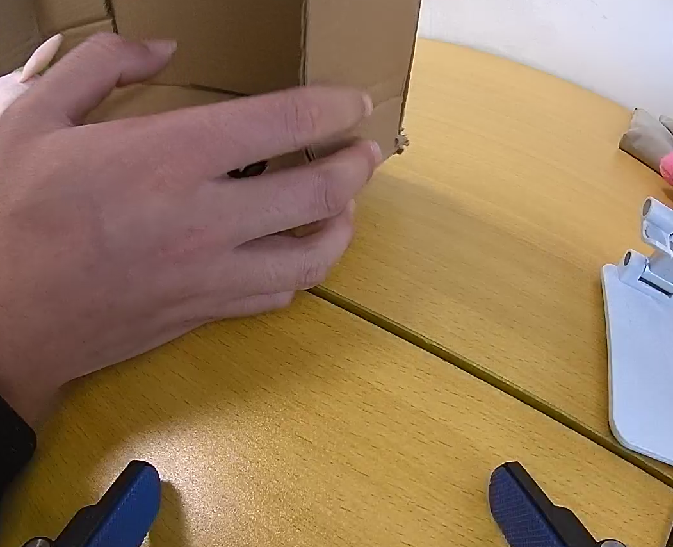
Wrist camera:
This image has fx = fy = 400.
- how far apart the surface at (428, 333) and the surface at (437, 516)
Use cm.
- 6.7 centimeters
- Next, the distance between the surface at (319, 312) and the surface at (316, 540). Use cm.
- 8.3 centimeters
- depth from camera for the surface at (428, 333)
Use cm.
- 14.2 centimeters
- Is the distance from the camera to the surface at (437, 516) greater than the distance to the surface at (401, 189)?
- nope
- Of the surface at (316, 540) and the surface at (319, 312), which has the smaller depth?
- the surface at (316, 540)
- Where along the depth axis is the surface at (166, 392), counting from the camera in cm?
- 12.1 centimeters
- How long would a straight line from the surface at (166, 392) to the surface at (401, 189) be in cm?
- 16.0 centimeters
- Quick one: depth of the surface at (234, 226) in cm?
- 10.9 centimeters
